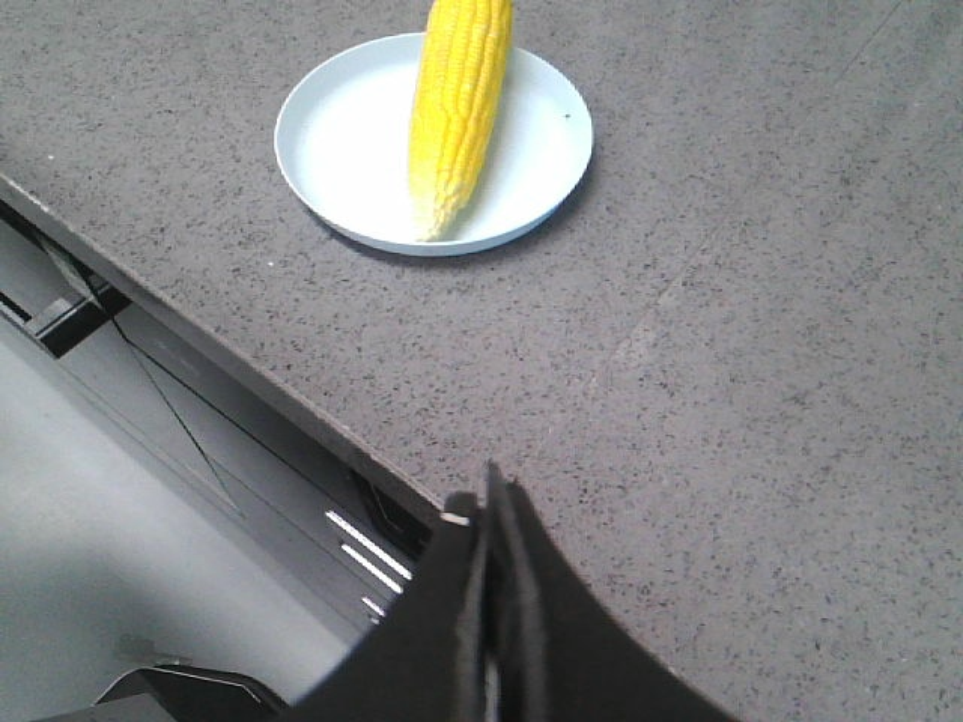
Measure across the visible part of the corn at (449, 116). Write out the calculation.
True size ≈ 4.5 cm
Edge pixels: (412, 109), (492, 125)
Size in the image = √((492 − 412)² + (125 − 109)²) = 82 px
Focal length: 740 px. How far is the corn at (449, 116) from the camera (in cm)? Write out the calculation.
Distance = focal length × true size ÷ size in the image = 740 × 4.5 ÷ 82 = 40.6 cm
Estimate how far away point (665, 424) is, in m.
0.349
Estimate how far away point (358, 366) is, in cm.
36.5
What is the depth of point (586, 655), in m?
0.070
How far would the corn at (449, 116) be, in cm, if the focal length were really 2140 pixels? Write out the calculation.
Distance = focal length × true size ÷ size in the image = 2140 × 4.5 ÷ 82 = 117.4 cm
